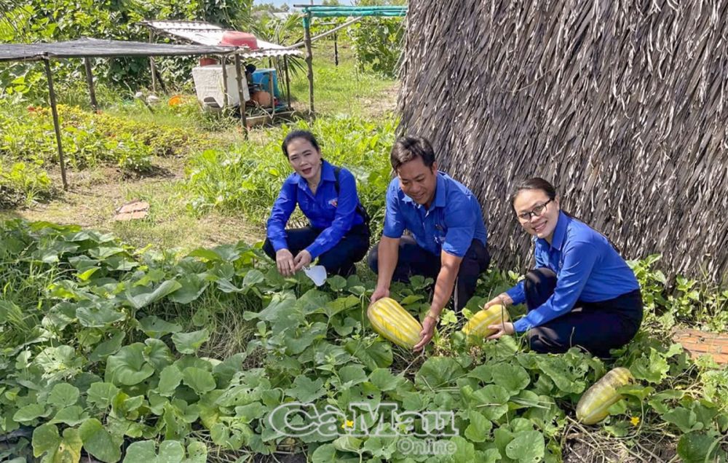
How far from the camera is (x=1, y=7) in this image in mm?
4137

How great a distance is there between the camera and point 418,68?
4.06 meters

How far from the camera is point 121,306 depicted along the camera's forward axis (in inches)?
126

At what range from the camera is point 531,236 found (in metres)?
3.70

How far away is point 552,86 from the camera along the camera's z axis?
3441 millimetres

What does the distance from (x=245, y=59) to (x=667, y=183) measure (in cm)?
835

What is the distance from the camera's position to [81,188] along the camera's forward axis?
6.18m

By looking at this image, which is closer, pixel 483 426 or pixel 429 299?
pixel 483 426

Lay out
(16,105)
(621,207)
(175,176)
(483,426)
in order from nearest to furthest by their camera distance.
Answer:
(483,426) < (621,207) < (175,176) < (16,105)

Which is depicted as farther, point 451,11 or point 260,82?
point 260,82

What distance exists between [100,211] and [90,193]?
662 mm

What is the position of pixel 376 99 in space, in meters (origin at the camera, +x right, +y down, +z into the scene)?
(0.22, -2.45, 11.26)

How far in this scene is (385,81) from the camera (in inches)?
544

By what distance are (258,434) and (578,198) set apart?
2.25 m

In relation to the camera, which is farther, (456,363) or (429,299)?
(429,299)

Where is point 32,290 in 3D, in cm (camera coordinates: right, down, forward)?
(-190, 34, 348)

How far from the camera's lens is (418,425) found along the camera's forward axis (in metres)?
2.46

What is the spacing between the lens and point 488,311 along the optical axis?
302 centimetres

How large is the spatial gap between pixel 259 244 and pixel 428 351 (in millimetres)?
1379

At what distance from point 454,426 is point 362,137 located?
145 inches

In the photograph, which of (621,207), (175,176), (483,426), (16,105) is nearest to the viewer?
(483,426)

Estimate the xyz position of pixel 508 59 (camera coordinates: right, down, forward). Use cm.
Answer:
(85, -101, 356)

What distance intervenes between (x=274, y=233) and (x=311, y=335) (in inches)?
35.4
